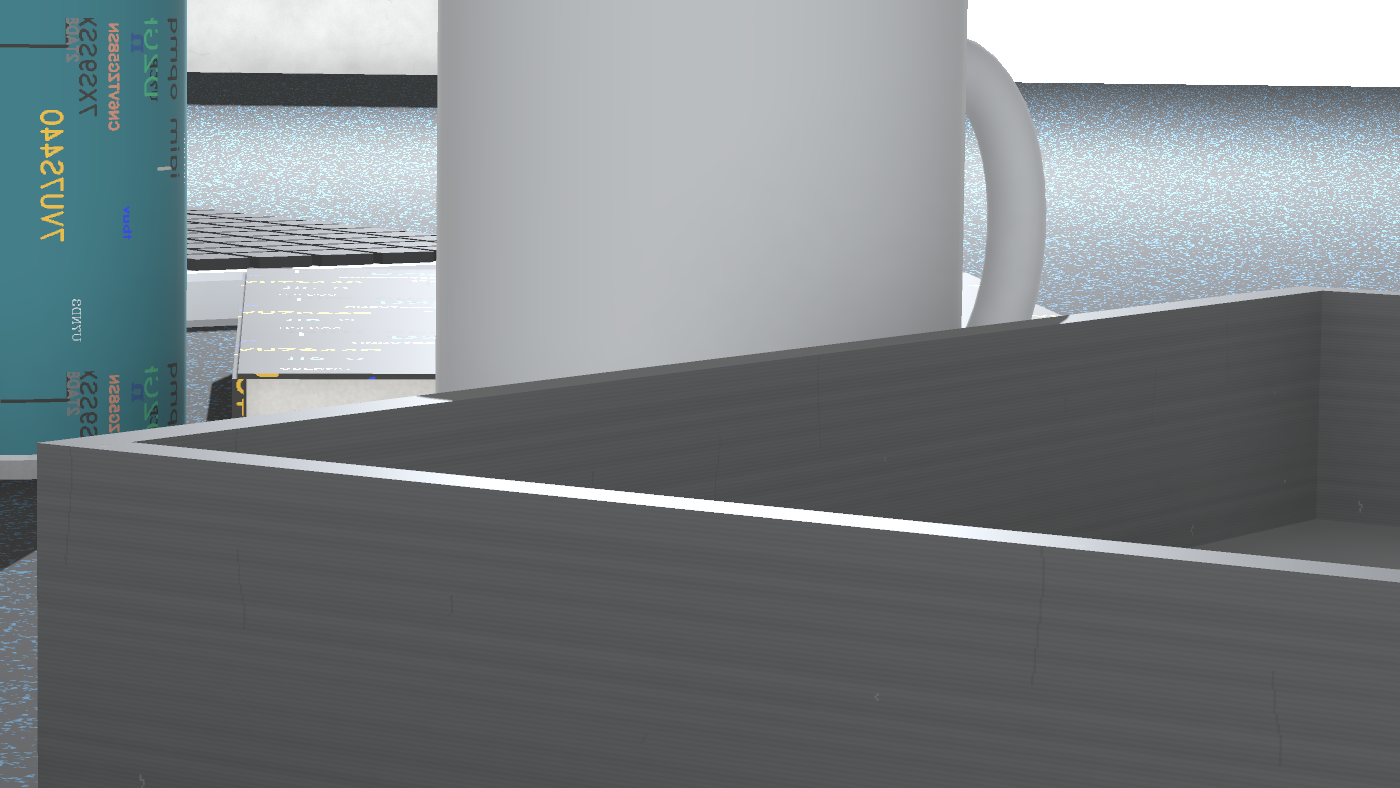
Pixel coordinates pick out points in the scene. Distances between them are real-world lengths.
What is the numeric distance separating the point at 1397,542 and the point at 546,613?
11.38 inches

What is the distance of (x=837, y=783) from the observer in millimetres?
400

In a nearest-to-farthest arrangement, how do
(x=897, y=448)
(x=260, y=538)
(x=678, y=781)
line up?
(x=678, y=781) → (x=260, y=538) → (x=897, y=448)

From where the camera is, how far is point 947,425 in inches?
23.74

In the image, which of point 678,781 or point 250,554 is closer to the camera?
point 678,781

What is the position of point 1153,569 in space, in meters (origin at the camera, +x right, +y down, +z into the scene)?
(0.041, 0.016, 0.379)

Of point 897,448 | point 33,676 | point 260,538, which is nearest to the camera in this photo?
point 260,538

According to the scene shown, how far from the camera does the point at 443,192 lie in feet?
2.101

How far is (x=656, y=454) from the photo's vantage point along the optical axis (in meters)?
0.543

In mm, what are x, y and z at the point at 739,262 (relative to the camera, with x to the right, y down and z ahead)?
(6, -19, 612)

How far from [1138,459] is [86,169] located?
0.214 metres

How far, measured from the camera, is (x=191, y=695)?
0.447 meters

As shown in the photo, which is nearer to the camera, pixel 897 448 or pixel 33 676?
pixel 33 676

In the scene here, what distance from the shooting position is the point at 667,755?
1.350 feet

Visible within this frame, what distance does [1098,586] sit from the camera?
382 millimetres

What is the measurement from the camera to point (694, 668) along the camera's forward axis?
16.10 inches

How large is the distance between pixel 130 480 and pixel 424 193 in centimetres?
127.5

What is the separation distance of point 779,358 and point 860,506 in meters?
0.030

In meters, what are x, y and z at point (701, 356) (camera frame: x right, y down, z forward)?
(0.000, -0.006, 0.613)

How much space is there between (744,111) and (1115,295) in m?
0.627

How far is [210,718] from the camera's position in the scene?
0.445 meters

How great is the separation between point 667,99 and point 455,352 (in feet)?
0.184

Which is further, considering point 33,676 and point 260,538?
point 33,676
